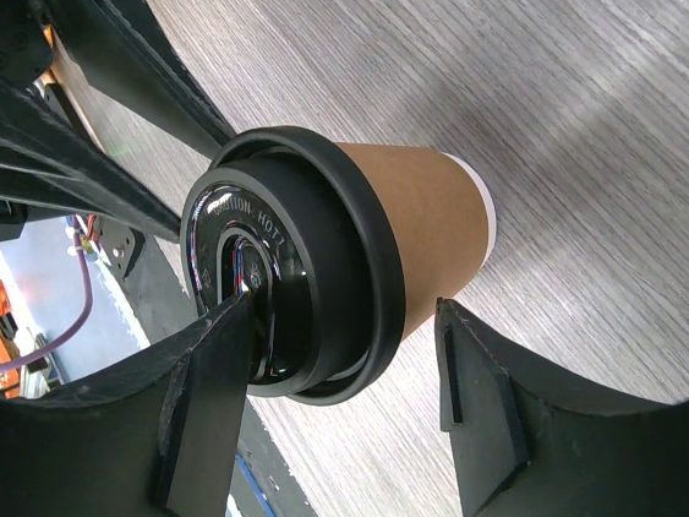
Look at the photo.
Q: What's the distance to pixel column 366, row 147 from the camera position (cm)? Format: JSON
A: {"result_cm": 15.2}
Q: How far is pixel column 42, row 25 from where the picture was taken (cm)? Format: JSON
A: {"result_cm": 16.8}
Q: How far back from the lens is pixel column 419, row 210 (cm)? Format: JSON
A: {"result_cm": 14.4}
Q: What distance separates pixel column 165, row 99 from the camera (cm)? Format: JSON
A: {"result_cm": 16.3}
